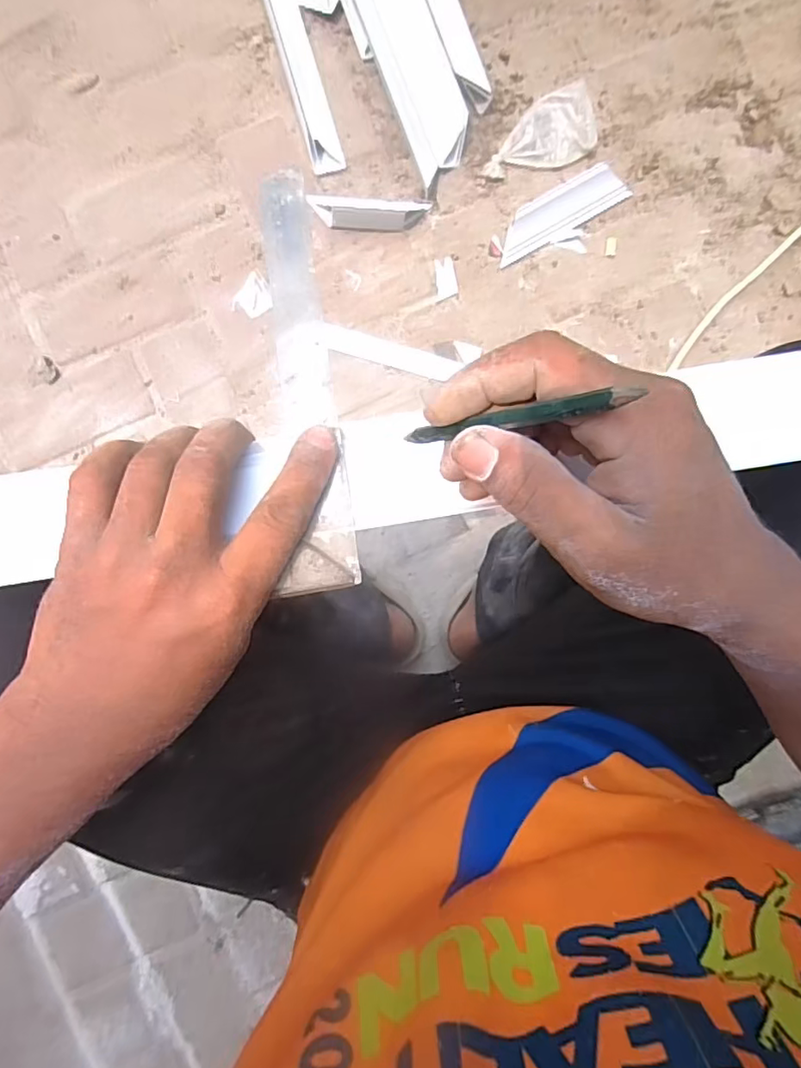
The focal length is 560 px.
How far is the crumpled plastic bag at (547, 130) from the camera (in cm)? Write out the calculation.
Edges: (481, 173), (596, 121)
Actual size ≈ 17.8 cm
Apparent size = √((596 - 481)² + (173 - 121)²) = 126 px
Distance = focal length × actual size / apparent size = 560 × 17.8 / 126 = 79.1 cm
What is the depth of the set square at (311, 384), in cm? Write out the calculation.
Edges: (293, 172), (314, 593)
Actual size ≈ 22.5 cm
Apparent size = √((314 - 293)² + (593 - 172)²) = 422 px
Distance = focal length × actual size / apparent size = 560 × 22.5 / 422 = 29.9 cm
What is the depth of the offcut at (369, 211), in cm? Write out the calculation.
Edges: (306, 201), (431, 209)
Actual size ≈ 16.9 cm
Apparent size = √((431 - 306)² + (209 - 201)²) = 125 px
Distance = focal length × actual size / apparent size = 560 × 16.9 / 125 = 75.7 cm
